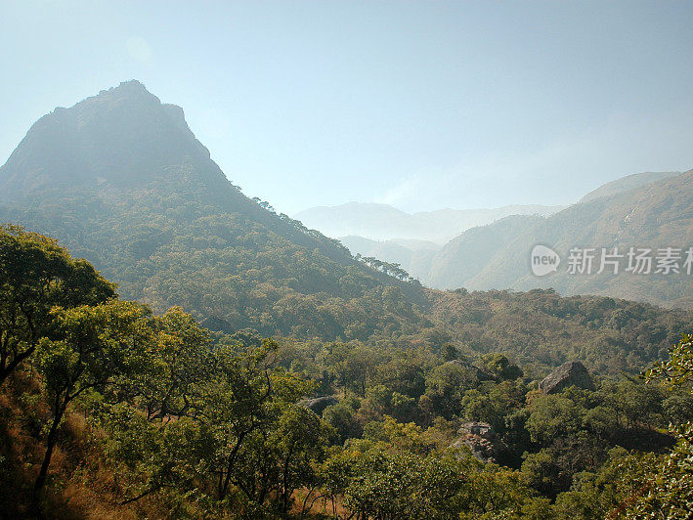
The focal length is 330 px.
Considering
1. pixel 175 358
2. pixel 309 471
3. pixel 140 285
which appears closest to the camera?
pixel 309 471

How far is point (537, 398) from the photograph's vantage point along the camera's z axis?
3100 centimetres

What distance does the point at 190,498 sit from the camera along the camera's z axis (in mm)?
10864

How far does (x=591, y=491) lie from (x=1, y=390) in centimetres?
2377

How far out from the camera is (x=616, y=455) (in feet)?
74.6

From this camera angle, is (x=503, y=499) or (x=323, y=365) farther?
(x=323, y=365)

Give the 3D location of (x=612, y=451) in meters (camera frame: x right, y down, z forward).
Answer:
(19.03, 13.73, 23.13)

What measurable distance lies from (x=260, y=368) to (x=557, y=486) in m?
27.1

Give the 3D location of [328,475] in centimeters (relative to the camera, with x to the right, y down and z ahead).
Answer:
(-56, 703, 1079)

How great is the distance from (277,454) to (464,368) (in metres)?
34.6

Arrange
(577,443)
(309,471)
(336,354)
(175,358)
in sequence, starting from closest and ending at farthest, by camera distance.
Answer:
(309,471) < (175,358) < (577,443) < (336,354)

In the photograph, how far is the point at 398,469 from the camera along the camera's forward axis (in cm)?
1046

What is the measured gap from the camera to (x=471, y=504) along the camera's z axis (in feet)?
45.7

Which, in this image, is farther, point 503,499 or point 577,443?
point 577,443

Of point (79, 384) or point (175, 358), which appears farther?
point (175, 358)

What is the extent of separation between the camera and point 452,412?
3495cm

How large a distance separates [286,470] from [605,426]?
2922 cm

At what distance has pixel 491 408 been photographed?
101ft

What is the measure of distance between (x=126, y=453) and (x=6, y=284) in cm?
784

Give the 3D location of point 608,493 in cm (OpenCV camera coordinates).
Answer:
(1174, 1047, 1448)

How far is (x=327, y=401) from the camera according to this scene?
108 ft

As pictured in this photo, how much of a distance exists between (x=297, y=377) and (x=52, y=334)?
20.1ft

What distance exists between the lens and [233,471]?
972cm
